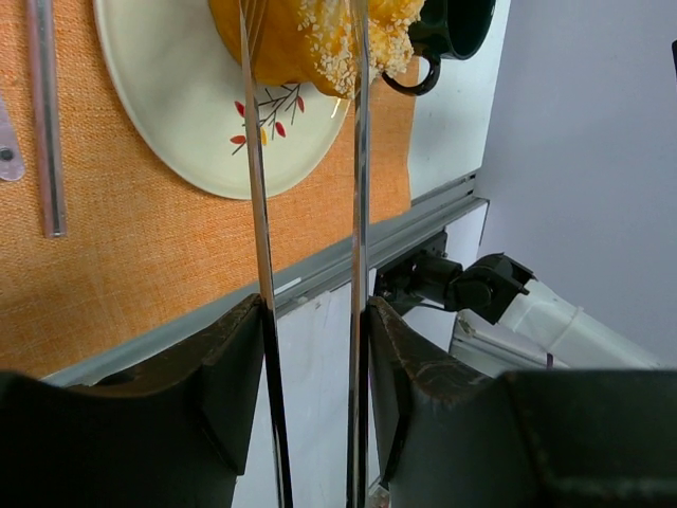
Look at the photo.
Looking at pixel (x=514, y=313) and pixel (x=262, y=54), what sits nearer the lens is pixel (x=262, y=54).
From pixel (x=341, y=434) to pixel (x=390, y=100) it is 0.438 metres.
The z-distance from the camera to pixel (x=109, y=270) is 0.236 metres.
